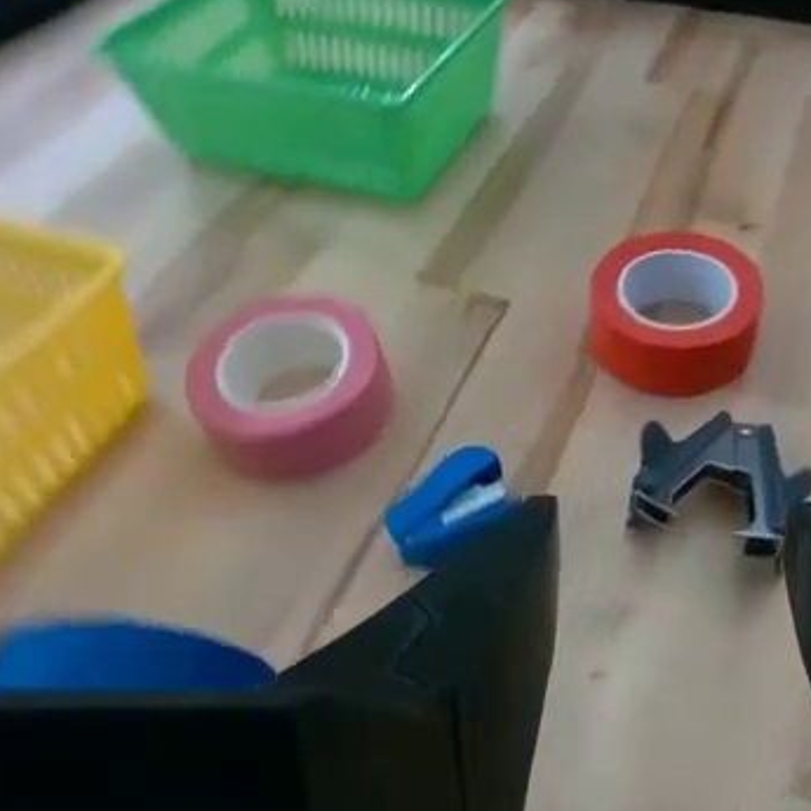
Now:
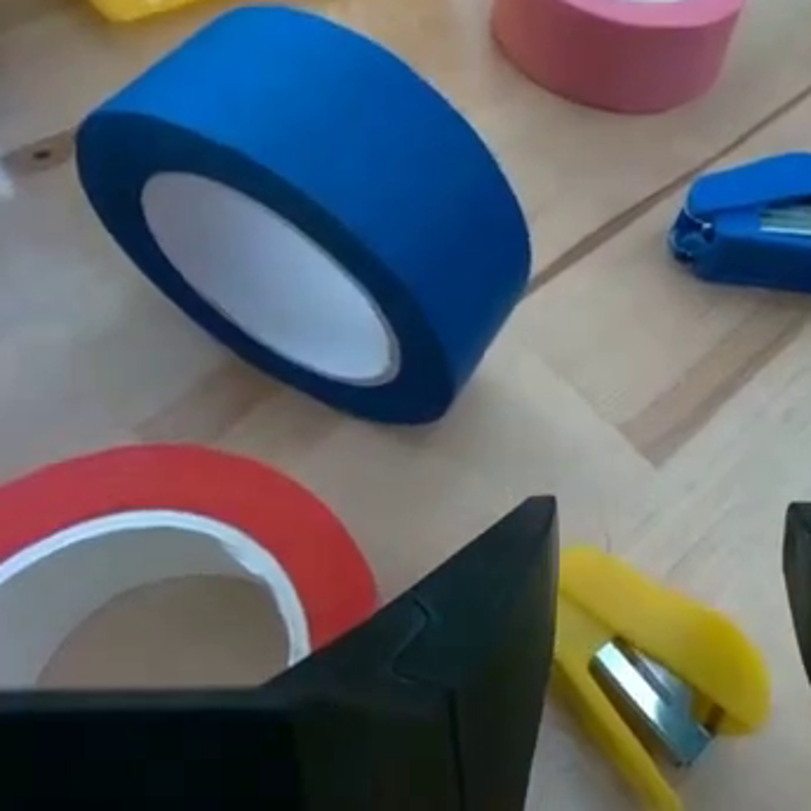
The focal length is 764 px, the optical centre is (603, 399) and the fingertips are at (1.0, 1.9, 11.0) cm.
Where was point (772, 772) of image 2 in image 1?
out of view
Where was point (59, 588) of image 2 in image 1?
out of view
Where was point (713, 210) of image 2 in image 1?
[405, 529]
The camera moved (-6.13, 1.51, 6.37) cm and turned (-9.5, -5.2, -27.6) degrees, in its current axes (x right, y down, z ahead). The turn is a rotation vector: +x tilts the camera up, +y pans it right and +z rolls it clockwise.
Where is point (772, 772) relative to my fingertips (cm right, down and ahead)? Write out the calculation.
In image 1: out of view, so can't triangulate
Depth by eye ≈ 12.3 cm
Right of the camera = (x - centre x) · depth / focal length = (772 - 603) · 12.3 / 764 = 2.7 cm
Down from the camera = (y - centre y) · depth / focal length = (772 - 399) · 12.3 / 764 = 6.0 cm
Offset = (right, down, depth) - fingertips = (2.7, 6.0, 12.3) - (1.0, 1.9, 11.0) = (1.7, 4.1, 1.3) cm
Between the fingers? no
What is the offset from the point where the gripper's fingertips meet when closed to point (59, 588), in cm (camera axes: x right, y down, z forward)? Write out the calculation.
In image 1: out of view, so can't triangulate
Depth by eye ≈ 10.1 cm
Right of the camera = (x - centre x) · depth / focal length = (59 - 603) · 10.1 / 764 = -7.2 cm
Down from the camera = (y - centre y) · depth / focal length = (588 - 399) · 10.1 / 764 = 2.5 cm
Offset = (right, down, depth) - fingertips = (-7.2, 2.5, 10.1) - (1.0, 1.9, 11.0) = (-8.2, 0.6, -0.9) cm
Between the fingers? no
